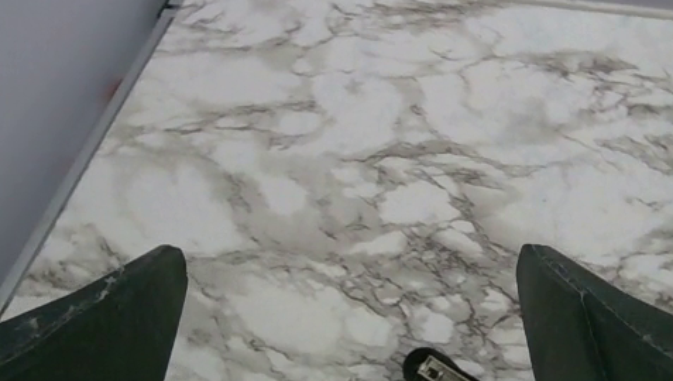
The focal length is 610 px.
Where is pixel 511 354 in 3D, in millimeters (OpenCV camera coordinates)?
(112, 105, 385)

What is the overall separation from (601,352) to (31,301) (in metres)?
0.43

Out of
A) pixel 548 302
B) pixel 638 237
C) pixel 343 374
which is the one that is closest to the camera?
pixel 548 302

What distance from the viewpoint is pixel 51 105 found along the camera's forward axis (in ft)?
1.71

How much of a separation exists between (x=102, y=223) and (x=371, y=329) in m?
0.22

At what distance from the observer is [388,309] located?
0.41 m

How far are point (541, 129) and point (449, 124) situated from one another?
7.5cm

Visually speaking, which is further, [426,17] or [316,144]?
[426,17]

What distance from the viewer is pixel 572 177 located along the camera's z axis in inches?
18.08

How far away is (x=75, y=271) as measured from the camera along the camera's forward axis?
0.45 meters

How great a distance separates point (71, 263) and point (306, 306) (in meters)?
0.17

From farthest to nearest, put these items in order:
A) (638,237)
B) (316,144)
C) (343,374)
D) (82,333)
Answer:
(316,144) > (638,237) > (343,374) > (82,333)

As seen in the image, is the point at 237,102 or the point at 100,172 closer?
the point at 100,172

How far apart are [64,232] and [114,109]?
14.1 cm

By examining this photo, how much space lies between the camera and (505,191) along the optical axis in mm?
456

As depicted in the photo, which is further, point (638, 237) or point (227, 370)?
point (638, 237)

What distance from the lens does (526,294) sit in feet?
0.46

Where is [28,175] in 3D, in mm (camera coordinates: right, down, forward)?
(-244, -12, 504)

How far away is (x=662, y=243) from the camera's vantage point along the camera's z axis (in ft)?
1.38

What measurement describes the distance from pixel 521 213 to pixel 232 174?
0.22 metres

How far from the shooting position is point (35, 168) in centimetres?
51.0

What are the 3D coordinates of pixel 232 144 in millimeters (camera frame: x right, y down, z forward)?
(-84, -37, 505)

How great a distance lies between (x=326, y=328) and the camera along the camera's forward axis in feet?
1.33
